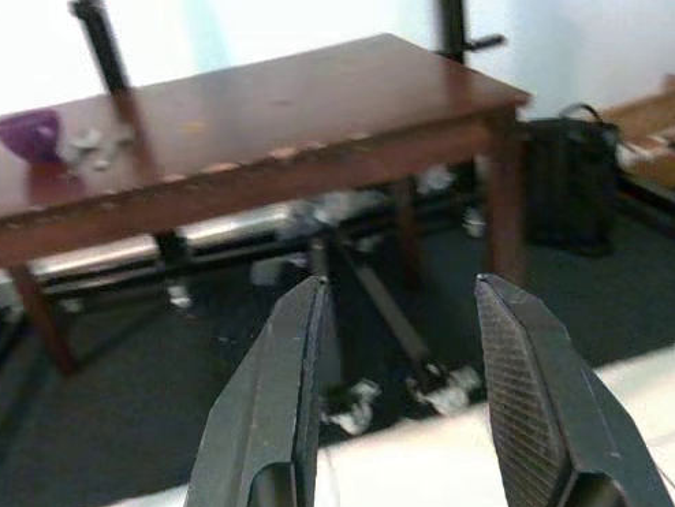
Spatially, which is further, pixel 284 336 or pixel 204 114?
pixel 204 114

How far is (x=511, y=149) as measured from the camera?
28.87 inches

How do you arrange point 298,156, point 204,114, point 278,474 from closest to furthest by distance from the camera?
point 278,474 < point 298,156 < point 204,114

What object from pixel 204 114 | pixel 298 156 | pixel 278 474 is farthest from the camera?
pixel 204 114

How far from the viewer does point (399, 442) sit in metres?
1.044

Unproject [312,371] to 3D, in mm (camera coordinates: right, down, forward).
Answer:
(-4, 17, 82)

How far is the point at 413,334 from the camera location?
3.597ft

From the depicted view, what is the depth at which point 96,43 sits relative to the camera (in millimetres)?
1227

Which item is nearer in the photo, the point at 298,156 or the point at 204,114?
the point at 298,156

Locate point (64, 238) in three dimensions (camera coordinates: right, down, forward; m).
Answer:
(-0.326, -0.019, 0.667)

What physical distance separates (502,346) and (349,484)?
38.41 inches

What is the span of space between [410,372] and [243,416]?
1.043m

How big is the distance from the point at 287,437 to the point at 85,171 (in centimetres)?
76.6

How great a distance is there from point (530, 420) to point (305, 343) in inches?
1.35

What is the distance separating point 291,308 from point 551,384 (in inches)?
1.63

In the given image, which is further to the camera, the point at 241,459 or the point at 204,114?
the point at 204,114

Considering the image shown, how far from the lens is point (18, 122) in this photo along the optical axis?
0.784 meters

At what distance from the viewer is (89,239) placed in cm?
67.3

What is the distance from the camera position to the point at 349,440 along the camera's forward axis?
1.072m

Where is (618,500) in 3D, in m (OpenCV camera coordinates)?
(0.032, 0.028, 0.065)

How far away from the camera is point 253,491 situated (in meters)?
0.067

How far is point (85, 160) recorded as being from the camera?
78.5cm

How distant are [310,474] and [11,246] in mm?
699
